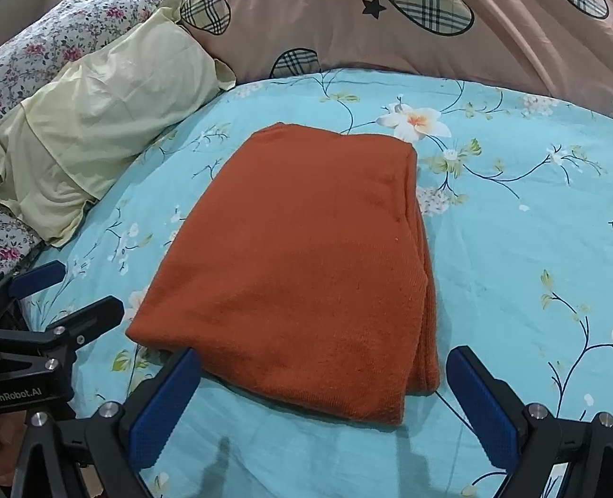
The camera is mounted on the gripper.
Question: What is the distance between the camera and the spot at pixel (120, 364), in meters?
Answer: About 0.221 meters.

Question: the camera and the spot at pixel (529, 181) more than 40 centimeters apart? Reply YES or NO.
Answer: NO.

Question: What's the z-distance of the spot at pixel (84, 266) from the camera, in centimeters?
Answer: About 34.7 centimeters.

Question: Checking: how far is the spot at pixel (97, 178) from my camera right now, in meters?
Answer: About 0.462 meters.

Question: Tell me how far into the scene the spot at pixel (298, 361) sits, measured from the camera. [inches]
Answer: About 6.9 inches.

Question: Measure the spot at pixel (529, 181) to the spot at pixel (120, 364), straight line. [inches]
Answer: About 18.6 inches.

